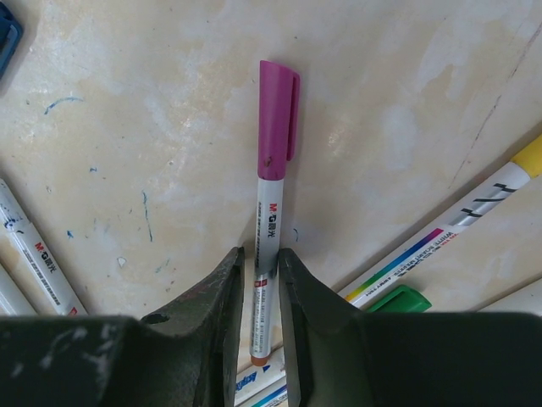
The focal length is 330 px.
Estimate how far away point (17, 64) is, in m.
0.123
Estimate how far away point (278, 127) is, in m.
0.119
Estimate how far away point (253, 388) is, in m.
0.174
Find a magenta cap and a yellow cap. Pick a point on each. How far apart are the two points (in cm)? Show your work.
Magenta cap: at (279, 80), depth: about 11.5 cm
Yellow cap: at (528, 158), depth: about 12.3 cm
Offset in the image plane: about 9.7 cm
Depth offset = 12.3 - 11.5 = 0.8 cm
Straight-line distance = sqrt(offset in the image plane^2 + depth offset^2) = sqrt(9.7^2 + 0.8^2) = 9.7 cm
